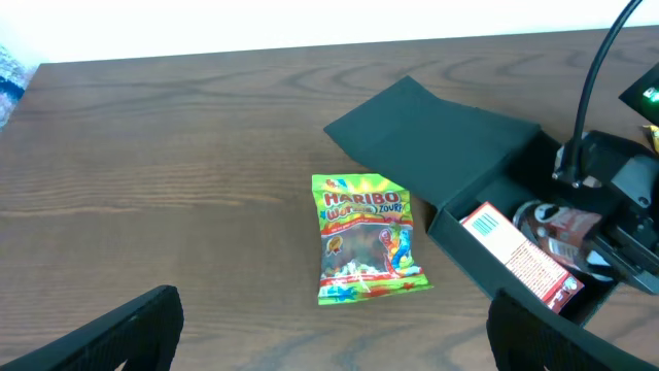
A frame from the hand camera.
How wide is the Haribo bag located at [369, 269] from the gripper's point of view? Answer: 12.1 cm
